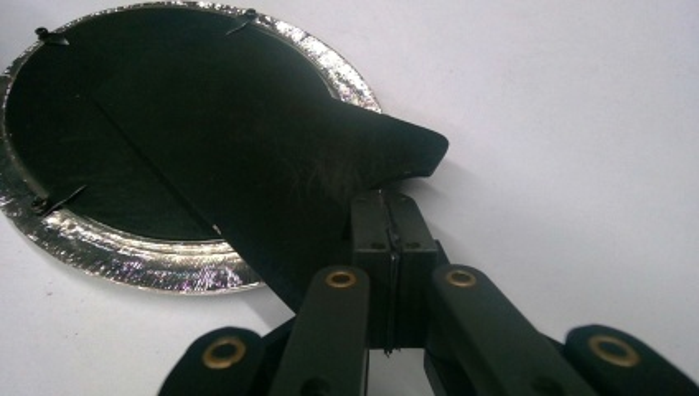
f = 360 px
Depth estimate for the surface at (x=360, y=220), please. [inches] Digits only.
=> 3.4
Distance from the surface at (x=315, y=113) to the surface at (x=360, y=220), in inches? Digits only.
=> 2.0
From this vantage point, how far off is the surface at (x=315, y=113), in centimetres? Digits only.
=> 12.2
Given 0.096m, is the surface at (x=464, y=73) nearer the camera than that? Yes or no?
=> no
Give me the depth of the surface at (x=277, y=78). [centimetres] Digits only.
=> 13.6
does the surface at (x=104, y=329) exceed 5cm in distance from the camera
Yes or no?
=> yes
